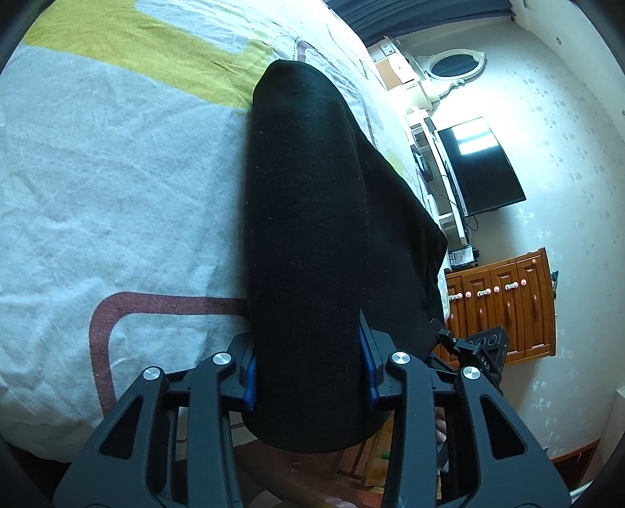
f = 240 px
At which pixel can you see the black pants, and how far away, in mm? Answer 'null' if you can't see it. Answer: (308,235), 99 millimeters
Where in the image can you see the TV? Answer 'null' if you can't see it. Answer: (480,168)
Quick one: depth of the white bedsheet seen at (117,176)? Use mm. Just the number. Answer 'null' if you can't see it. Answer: 79
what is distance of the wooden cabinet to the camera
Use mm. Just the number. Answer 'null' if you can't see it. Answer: 1042
